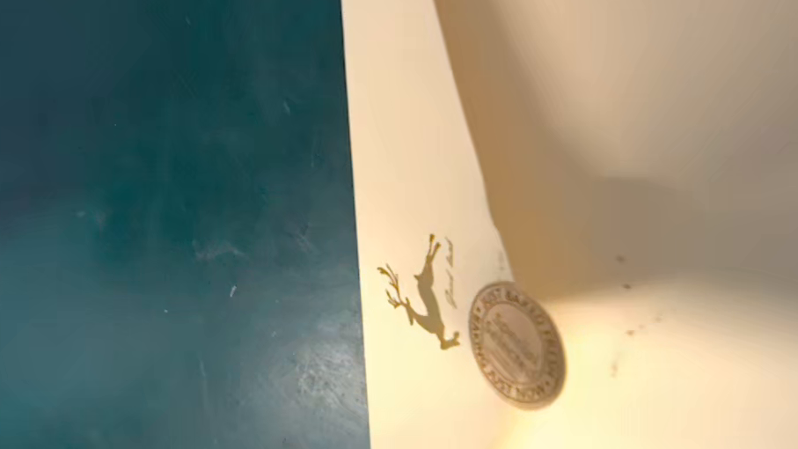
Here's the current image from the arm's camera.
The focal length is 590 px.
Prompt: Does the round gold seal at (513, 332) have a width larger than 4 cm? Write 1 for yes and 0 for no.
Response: 0

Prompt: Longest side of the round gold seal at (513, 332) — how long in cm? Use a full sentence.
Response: A ruler laid along the round gold seal at (513, 332) would read about 3.1 cm.

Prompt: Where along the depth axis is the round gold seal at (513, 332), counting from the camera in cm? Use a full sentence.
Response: From the viewpoint of this photo, the round gold seal at (513, 332) is 14.5 cm away.

